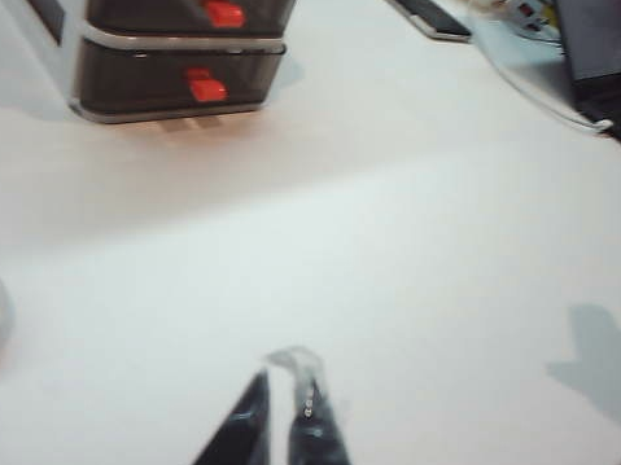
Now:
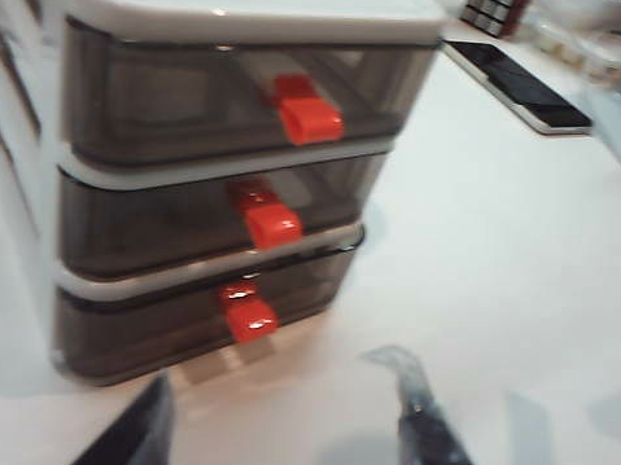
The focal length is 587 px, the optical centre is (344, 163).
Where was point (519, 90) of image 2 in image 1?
[416, 5]
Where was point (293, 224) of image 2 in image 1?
[238, 13]
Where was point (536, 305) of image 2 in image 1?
[408, 128]
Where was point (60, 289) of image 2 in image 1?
[84, 39]
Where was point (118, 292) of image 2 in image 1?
[124, 43]
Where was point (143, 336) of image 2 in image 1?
[135, 87]
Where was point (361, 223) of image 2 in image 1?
[282, 42]
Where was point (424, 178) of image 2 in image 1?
[334, 51]
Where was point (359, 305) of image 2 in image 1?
[282, 111]
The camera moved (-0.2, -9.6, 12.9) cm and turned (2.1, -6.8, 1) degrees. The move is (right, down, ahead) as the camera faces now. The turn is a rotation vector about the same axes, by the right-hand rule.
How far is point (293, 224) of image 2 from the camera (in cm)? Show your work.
In image 1: (238, 13)
Lens distortion: small
With the camera's turn undone = (238, 13) rotated by (-2.1, 6.8, -1) degrees = (307, 39)
Shift in y = 39 - 224 = -185 px
Pixels from centre = 39 - 163 = -124 px
Depth = (focal length * move down - pixels from centre * move ahead) / shift = (587 * (-9.6) - (-124) * 12.9) / (-185) = (-5635.2 - (-1599.6)) / (-185) = -4035.6 / (-185) = 21.8 cm
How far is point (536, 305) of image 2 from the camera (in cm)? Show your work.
In image 1: (408, 128)
Lens distortion: small
With the camera's turn undone = (408, 128) rotated by (-2.1, 6.8, -1) degrees = (479, 147)
Shift in y = 147 - 305 = -158 px
Pixels from centre = 147 - 163 = -16 px
Depth = (focal length * move down - pixels from centre * move ahead) / shift = (587 * (-9.6) - (-16) * 12.9) / (-158) = (-5635.2 - (-206.4)) / (-158) = -5428.8 / (-158) = 34.4 cm
